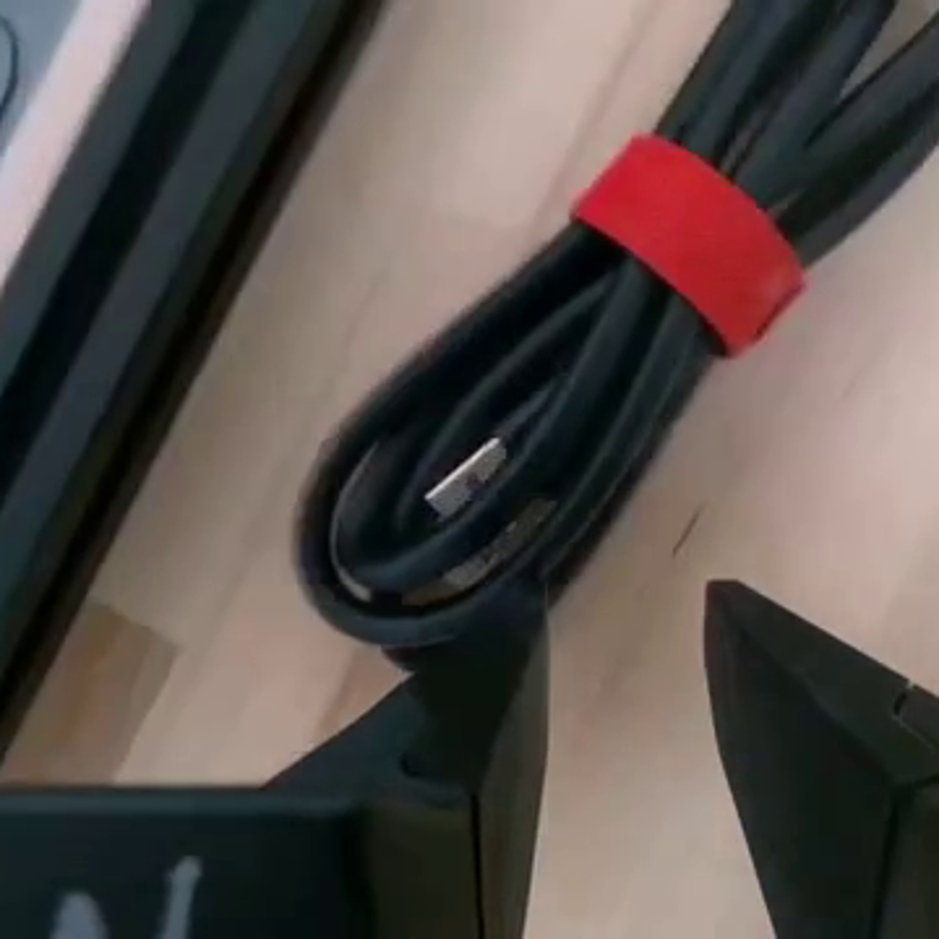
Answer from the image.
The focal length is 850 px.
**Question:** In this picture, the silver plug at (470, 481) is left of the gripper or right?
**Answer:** left

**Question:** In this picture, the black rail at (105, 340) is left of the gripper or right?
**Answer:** left

